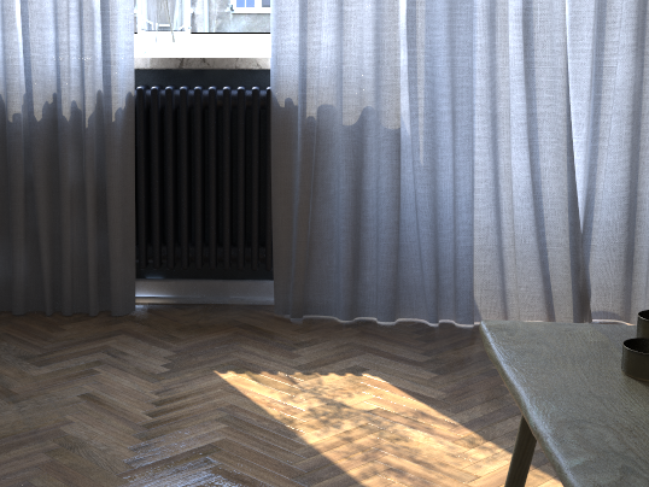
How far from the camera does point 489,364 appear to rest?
3071mm

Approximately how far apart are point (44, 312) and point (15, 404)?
2.83 ft

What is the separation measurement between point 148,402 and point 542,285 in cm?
139

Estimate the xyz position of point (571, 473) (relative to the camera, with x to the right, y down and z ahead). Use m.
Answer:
(0.22, 0.21, 1.01)

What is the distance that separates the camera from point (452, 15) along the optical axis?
3.28m

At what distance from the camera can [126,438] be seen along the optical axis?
8.08 feet

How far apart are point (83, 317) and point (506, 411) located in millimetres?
1436

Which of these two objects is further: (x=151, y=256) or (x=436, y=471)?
(x=151, y=256)

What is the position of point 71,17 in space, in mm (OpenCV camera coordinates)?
(-792, -709, 3277)

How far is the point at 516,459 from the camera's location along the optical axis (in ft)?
4.69

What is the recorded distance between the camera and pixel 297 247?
341cm

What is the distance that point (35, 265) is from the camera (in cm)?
345

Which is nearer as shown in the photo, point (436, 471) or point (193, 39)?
point (436, 471)

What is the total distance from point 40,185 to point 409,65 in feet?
4.01

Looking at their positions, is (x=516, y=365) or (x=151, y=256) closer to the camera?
(x=516, y=365)

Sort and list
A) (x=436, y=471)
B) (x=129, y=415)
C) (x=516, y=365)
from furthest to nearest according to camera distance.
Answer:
(x=129, y=415), (x=436, y=471), (x=516, y=365)

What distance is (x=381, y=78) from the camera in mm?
3313

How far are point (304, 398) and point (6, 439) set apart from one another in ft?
2.47

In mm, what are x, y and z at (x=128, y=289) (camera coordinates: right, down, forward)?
(-641, 152, 3471)

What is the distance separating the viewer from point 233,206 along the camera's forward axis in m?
3.60

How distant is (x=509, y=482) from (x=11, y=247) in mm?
2338

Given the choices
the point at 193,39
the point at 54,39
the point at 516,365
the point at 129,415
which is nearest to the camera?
the point at 516,365

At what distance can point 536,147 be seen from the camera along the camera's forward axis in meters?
3.33
